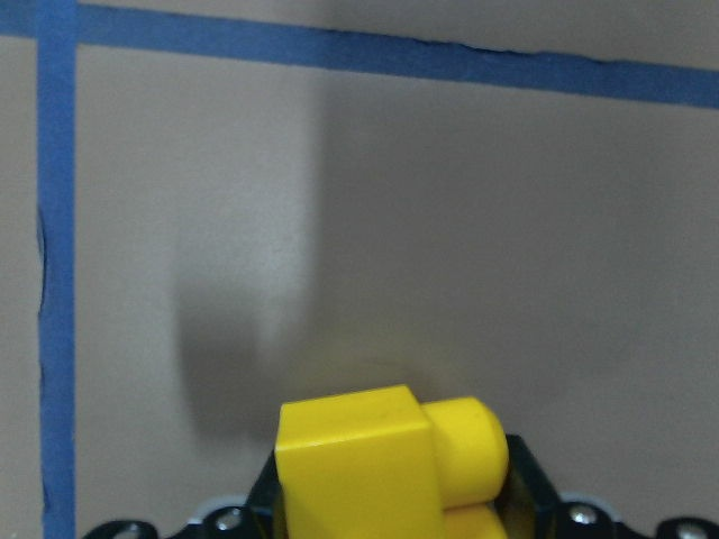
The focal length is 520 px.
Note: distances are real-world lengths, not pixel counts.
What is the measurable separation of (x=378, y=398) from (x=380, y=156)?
0.218 ft

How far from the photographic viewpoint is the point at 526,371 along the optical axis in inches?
6.16

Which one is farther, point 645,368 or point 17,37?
point 645,368

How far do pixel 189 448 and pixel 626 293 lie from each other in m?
0.14

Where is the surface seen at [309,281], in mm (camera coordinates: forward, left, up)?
(150, 15, -3)

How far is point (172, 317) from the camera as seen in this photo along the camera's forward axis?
15.0 centimetres

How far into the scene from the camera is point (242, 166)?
144 mm

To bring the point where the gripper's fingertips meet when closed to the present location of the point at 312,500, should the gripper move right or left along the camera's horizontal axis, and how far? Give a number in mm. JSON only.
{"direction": "left", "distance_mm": 24}

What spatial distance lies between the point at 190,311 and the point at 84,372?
0.04 metres

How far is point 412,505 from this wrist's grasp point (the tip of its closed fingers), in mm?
34

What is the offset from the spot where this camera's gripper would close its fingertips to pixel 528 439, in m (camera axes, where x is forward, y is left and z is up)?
(0.000, -0.039, 0.006)

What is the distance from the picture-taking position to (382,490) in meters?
0.12

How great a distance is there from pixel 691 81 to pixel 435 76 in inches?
2.79

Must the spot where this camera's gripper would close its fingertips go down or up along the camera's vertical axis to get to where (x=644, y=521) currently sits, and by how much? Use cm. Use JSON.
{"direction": "down", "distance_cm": 2.3}

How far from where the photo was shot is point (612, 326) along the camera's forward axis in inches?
6.09

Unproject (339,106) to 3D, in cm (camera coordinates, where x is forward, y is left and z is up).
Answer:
(14.2, 0.6, 4.5)

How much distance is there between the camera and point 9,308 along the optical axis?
148mm

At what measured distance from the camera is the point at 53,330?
0.15 m

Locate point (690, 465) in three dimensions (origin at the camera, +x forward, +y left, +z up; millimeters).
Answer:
(164, -104, -61)

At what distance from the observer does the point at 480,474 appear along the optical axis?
13.2cm

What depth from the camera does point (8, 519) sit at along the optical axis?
160 millimetres

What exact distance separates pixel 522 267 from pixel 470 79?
5.5cm

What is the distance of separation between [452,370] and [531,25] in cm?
9.9
